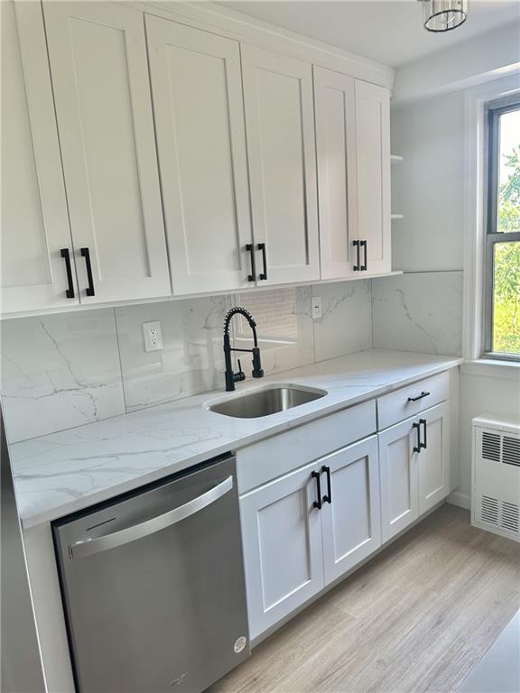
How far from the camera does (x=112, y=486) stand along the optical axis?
1.23m

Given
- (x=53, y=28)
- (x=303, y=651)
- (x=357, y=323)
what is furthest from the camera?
(x=357, y=323)

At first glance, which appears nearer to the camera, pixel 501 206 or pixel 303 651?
pixel 303 651

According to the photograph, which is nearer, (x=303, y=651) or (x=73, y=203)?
(x=73, y=203)

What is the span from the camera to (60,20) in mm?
1308

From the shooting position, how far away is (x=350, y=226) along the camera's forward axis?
2.28 m

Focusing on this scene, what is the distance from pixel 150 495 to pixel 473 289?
2.04m

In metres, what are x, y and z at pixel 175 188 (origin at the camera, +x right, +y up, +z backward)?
(-0.30, 0.56, -1.61)

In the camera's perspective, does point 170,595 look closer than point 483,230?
Yes

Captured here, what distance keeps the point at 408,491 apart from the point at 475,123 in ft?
6.33

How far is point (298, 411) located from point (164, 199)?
920 mm

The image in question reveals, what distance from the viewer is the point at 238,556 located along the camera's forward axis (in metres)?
1.55

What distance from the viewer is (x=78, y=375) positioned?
1727 mm

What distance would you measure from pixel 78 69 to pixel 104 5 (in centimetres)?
23

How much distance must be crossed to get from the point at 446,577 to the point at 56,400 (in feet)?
6.27

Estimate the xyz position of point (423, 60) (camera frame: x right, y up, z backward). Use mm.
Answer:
(835, 1457, -2307)

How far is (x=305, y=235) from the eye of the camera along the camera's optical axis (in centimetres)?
206

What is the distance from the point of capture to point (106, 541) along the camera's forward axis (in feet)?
3.94

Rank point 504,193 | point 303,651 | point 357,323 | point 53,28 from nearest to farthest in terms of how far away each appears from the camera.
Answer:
1. point 53,28
2. point 303,651
3. point 504,193
4. point 357,323

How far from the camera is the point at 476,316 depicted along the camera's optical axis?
8.19 ft

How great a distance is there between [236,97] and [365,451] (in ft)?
5.10

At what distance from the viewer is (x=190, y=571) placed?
142 centimetres

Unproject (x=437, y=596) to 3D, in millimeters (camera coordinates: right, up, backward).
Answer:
(788, -1113, -2010)
